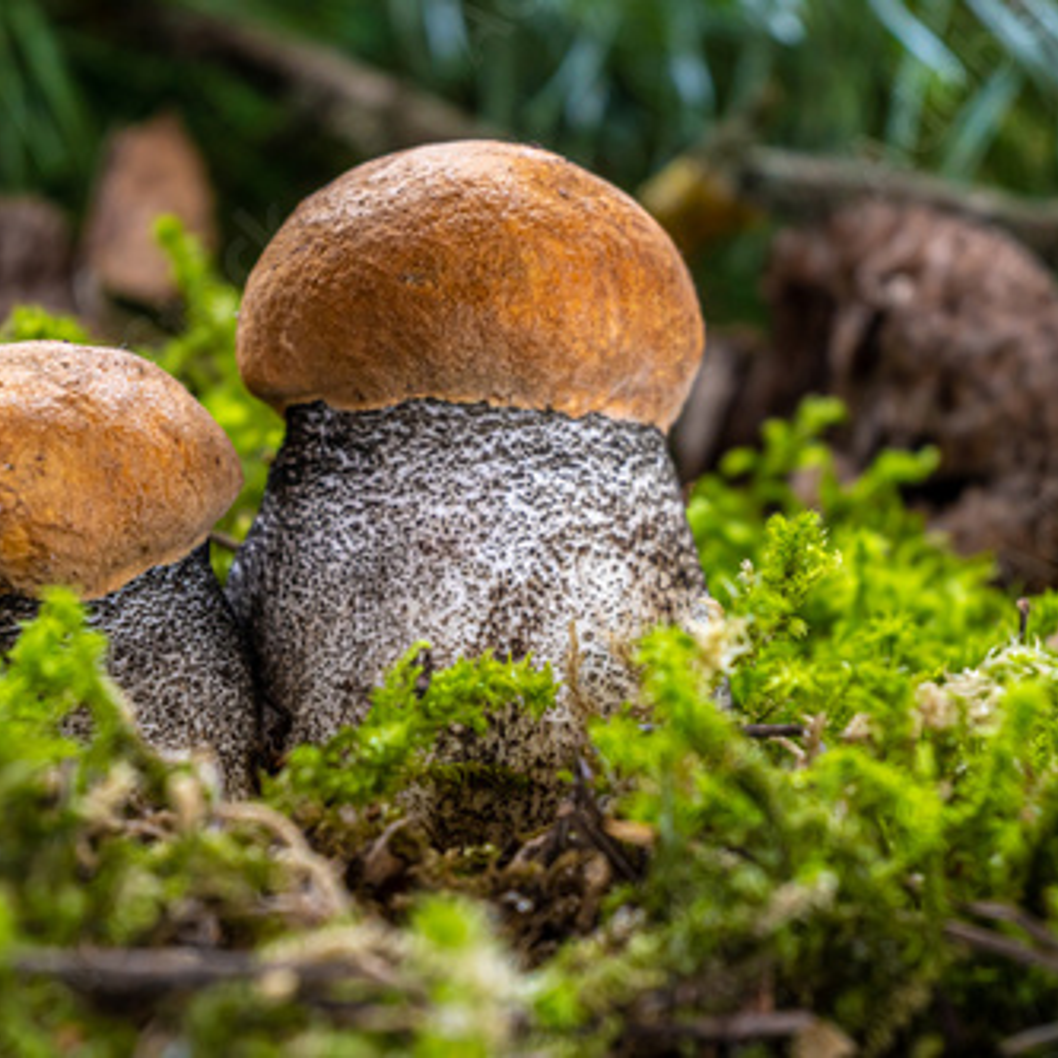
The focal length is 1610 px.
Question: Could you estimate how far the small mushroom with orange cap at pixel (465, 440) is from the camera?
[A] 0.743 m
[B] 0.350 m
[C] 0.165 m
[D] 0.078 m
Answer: [C] 0.165 m

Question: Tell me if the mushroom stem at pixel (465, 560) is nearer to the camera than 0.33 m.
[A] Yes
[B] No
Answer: [A] Yes

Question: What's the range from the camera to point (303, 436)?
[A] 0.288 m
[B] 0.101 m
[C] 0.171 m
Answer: [C] 0.171 m

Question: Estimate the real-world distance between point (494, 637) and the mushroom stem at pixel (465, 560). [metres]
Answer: 0.008 m

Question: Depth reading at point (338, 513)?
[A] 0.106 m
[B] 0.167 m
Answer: [B] 0.167 m

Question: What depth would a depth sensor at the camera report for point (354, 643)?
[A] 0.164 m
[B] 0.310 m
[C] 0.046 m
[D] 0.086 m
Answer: [A] 0.164 m

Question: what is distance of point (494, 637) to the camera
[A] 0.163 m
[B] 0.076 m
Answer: [A] 0.163 m

